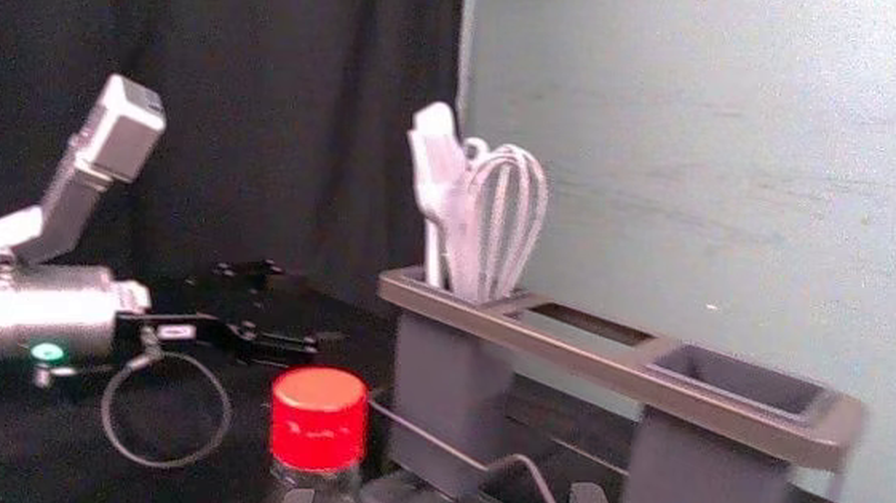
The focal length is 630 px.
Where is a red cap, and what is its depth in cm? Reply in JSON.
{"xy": [321, 403], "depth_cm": 18.9}
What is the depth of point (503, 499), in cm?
43.9
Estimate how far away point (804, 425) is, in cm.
22.7
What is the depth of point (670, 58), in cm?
78.0
